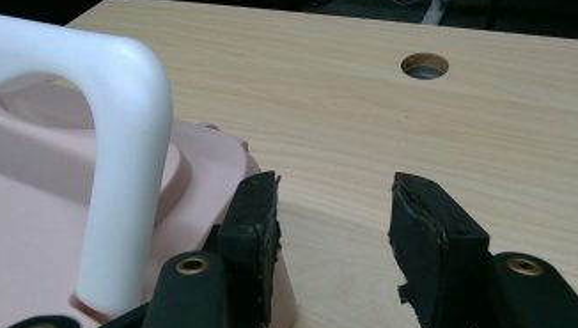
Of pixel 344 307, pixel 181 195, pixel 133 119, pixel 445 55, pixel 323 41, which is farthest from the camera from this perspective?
pixel 323 41

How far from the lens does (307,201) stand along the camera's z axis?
0.314 metres

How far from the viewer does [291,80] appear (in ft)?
1.404

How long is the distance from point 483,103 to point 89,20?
22.80 inches

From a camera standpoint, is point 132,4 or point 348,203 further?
point 132,4

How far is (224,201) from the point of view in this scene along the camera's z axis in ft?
0.514

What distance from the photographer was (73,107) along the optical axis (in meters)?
0.233

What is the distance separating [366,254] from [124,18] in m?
0.529

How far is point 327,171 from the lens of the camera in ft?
1.090

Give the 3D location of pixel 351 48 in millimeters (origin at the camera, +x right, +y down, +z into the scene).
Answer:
(74, -134, 453)

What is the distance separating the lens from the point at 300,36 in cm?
48.8

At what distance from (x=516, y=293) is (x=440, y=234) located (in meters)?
0.016

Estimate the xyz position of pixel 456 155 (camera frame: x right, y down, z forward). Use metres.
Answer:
(0.142, -0.007, 0.321)

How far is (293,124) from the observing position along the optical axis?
379 millimetres

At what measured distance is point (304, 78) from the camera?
1.398ft

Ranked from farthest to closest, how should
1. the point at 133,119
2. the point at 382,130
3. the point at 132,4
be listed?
the point at 132,4
the point at 382,130
the point at 133,119

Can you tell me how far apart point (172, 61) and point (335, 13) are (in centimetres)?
141.8

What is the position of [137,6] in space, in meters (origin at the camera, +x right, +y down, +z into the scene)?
(-0.238, -0.248, 0.621)

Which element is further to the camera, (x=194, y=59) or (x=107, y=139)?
(x=194, y=59)

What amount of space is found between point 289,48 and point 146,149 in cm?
38.9

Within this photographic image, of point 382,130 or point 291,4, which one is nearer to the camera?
point 382,130

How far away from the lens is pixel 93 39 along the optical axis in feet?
0.362

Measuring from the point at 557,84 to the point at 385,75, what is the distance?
0.162 meters
